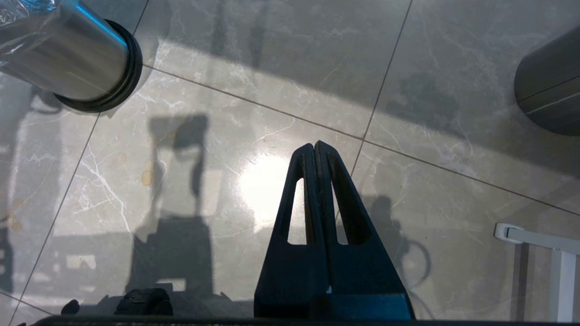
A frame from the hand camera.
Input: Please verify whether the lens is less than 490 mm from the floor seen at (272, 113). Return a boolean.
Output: false
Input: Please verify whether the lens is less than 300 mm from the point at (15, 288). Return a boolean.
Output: false
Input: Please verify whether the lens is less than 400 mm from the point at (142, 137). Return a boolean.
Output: false
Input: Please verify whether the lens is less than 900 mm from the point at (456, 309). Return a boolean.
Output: true
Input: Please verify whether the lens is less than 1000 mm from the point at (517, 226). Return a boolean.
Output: true
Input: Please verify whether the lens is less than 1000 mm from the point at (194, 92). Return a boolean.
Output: true
